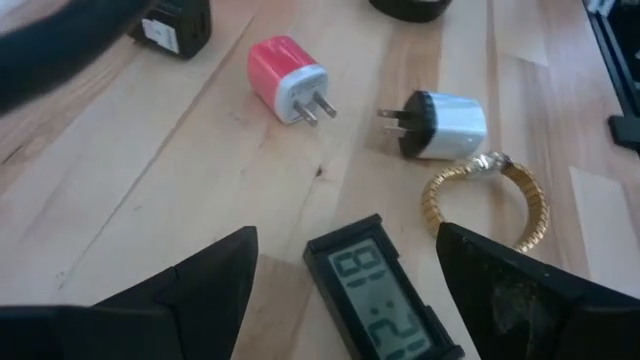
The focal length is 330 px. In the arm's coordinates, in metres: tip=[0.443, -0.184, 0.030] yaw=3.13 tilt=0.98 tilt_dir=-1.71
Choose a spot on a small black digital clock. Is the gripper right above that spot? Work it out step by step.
Small black digital clock: pixel (385, 299)
Going straight down, the gripper lands at: (338, 262)
Offset right in the image ≈ 0.019 m
Offset up in the image ≈ -0.013 m
Image right, in the arm's axes = (cos(yaw), sin(yaw)) = (cos(3.13), sin(3.13)) = (-1.000, 0.012)
Image up, in the arm's axes = (-sin(yaw), cos(yaw)) = (-0.012, -1.000)
Move = offset right × image right + offset up × image up = 0.019 × (-1.000, 0.012) + (-0.013) × (-0.012, -1.000) = (-0.019, 0.013) m
Goal = tip + move = (0.443, -0.184) + (-0.019, 0.013) = (0.424, -0.171) m
Length of the move = √((-0.019)² + 0.013²) = 0.023 m
Lined up (within 0.02 m)? 0.023 ≥ 0.02, so no
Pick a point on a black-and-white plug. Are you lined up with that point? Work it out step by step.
Black-and-white plug: pixel (439, 126)
Going straight down, the gripper lands at: (338, 262)
Offset right in the image ≈ 0.048 m
Offset up in the image ≈ 0.066 m
Image right, in the arm's axes = (cos(yaw), sin(yaw)) = (cos(3.13), sin(3.13)) = (-1.000, 0.012)
Image up, in the arm's axes = (-sin(yaw), cos(yaw)) = (-0.012, -1.000)
Move = offset right × image right + offset up × image up = 0.048 × (-1.000, 0.012) + 0.066 × (-0.012, -1.000) = (-0.049, -0.065) m
Goal = tip + move = (0.443, -0.184) + (-0.049, -0.065) = (0.394, -0.249) m
Length of the move = √((-0.049)² + (-0.065)²) = 0.081 m
Lined up (within 0.02 m)? 0.081 ≥ 0.02, so no
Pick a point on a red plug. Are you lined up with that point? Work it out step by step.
Red plug: pixel (285, 81)
Going straight down, the gripper lands at: (338, 262)
Offset right in the image ≈ -0.027 m
Offset up in the image ≈ 0.081 m
Image right, in the arm's axes = (cos(yaw), sin(yaw)) = (cos(3.13), sin(3.13)) = (-1.000, 0.012)
Image up, in the arm's axes = (-sin(yaw), cos(yaw)) = (-0.012, -1.000)
Move = offset right × image right + offset up × image up = -0.027 × (-1.000, 0.012) + 0.081 × (-0.012, -1.000) = (0.026, -0.081) m
Goal = tip + move = (0.443, -0.184) + (0.026, -0.081) = (0.469, -0.265) m
Length of the move = √(0.026² + (-0.081)²) = 0.085 m
Lined up (within 0.02 m)? 0.085 ≥ 0.02, so no
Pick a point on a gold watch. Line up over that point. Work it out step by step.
Gold watch: pixel (500, 195)
Going straight down, the gripper lands at: (338, 262)
Offset right in the image ≈ 0.093 m
Offset up in the image ≈ 0.048 m
Image right, in the arm's axes = (cos(yaw), sin(yaw)) = (cos(3.13), sin(3.13)) = (-1.000, 0.012)
Image up, in the arm's axes = (-sin(yaw), cos(yaw)) = (-0.012, -1.000)
Move = offset right × image right + offset up × image up = 0.093 × (-1.000, 0.012) + 0.048 × (-0.012, -1.000) = (-0.094, -0.047) m
Goal = tip + move = (0.443, -0.184) + (-0.094, -0.047) = (0.349, -0.231) m
Length of the move = √((-0.094)² + (-0.047)²) = 0.105 m
Lined up to begin with (within 0.02 m)? 0.105 ≥ 0.02, so no
